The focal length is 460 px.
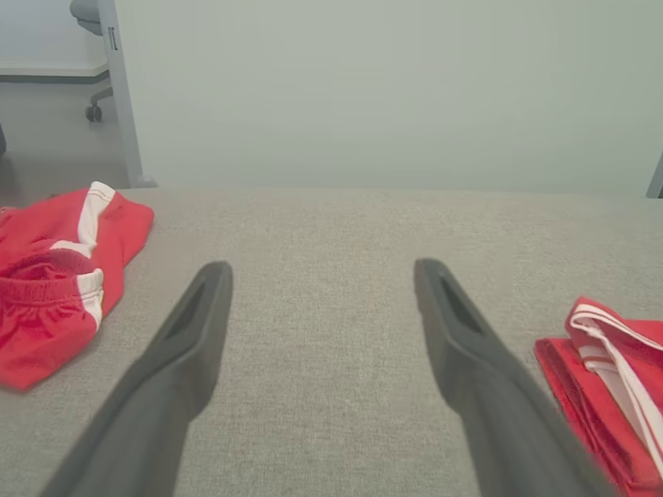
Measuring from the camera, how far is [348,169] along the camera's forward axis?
2.810 ft

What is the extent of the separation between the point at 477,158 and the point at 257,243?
56.7cm

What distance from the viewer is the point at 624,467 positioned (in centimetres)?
23.0

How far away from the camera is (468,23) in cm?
72.6

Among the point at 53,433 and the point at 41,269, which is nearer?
the point at 53,433

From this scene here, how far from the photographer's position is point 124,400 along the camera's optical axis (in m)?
0.067

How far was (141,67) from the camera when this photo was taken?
2.522ft

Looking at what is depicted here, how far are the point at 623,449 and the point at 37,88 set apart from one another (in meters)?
3.216

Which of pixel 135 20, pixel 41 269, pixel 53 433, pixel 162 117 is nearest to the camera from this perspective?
pixel 53 433

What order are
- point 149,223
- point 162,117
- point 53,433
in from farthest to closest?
point 162,117
point 149,223
point 53,433

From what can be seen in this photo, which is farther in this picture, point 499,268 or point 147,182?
point 147,182

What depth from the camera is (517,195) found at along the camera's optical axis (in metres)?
0.533

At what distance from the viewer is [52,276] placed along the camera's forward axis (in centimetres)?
33.2

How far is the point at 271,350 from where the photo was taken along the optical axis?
0.978 ft

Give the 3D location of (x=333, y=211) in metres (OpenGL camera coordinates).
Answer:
(0.001, 0.038, -0.475)

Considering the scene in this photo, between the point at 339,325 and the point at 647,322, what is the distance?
0.200 metres

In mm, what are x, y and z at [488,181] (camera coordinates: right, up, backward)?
(293, 125, -864)

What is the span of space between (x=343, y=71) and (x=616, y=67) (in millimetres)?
456

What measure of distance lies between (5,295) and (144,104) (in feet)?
1.934

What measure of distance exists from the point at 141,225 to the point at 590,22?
0.743 metres

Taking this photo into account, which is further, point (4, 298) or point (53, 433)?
point (4, 298)

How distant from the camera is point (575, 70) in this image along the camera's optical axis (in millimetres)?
758

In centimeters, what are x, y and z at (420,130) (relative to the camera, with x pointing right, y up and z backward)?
(15.7, 20.8, -81.6)
